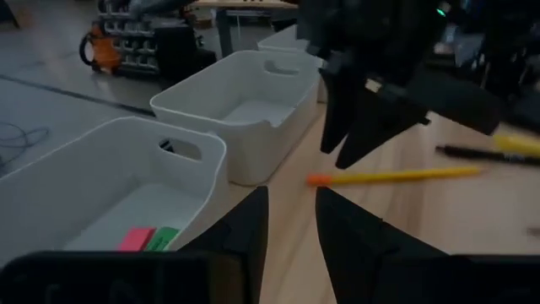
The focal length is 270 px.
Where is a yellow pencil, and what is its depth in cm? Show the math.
Pixel: (317, 180)
Endpoints: (307, 180), (481, 172)
Size in the image = sqrt((481 - 307)^2 + (180 - 172)^2) = 174 px
Actual size: about 18.3 cm
Distance = focal length * actual size / size in the image = 270 * 18.3 / 174 = 28.4 cm
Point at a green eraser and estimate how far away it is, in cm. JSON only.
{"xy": [165, 233], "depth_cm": 23.7}
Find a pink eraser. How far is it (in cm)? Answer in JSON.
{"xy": [137, 237], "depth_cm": 23.2}
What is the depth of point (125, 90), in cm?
271.1
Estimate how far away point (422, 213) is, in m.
0.247
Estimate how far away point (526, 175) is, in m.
0.276
